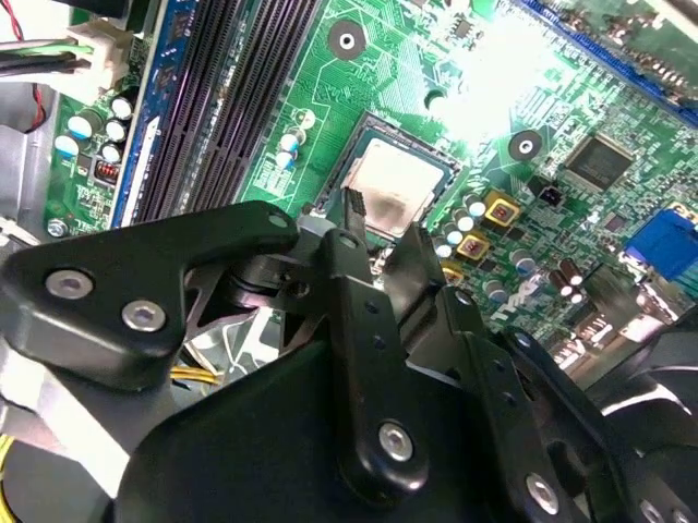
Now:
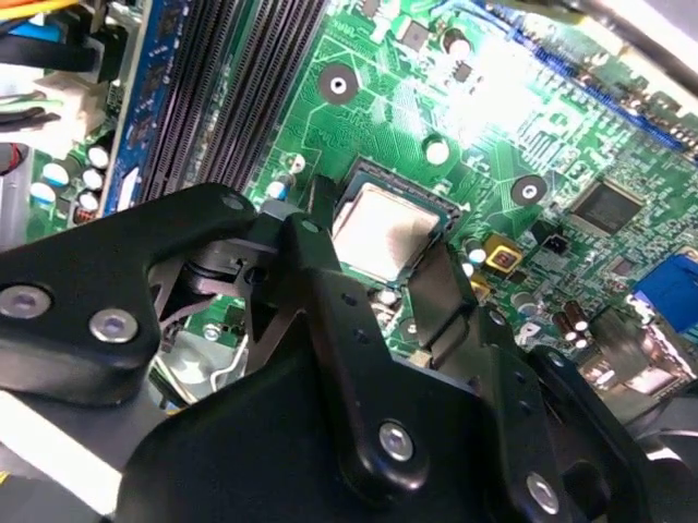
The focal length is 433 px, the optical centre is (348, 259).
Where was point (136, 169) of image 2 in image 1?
[157, 119]
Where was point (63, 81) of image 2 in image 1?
[92, 30]
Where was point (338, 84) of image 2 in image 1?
[347, 40]
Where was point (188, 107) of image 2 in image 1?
[205, 63]
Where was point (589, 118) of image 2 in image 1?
[581, 73]
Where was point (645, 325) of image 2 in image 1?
[637, 282]
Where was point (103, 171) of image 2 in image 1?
[126, 123]
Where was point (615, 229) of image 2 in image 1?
[607, 184]
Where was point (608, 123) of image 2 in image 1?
[598, 79]
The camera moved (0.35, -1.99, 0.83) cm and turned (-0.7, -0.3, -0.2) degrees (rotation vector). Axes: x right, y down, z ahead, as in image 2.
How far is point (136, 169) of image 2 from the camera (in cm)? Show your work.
In image 1: (157, 119)
Lens distortion: small
With the camera's turn undone = (157, 119) rotated by (0.7, 0.3, 0.2) degrees = (159, 113)
Parallax in y = 113 - 169 = -56 px
Pixels from centre = 113 - 259 = -146 px
Depth = (focal length * move down - pixels from centre * move ahead) / parallax = (433 * (-1.99) - (-146) * 0.83) / (-56) = (-861.67 - (-121.18)) / (-56) = -740.49 / (-56) = 13.2 cm
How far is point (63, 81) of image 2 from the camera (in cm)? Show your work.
In image 1: (92, 30)
Lens distortion: small
With the camera's turn undone = (92, 30) rotated by (0.7, 0.3, 0.2) degrees = (94, 23)
Parallax in y = 23 - 81 = -58 px
Pixels from centre = 23 - 259 = -236 px
Depth = (focal length * move down - pixels from centre * move ahead) / parallax = (433 * (-1.99) - (-236) * 0.83) / (-58) = (-861.67 - (-195.88)) / (-58) = -665.79 / (-58) = 11.5 cm
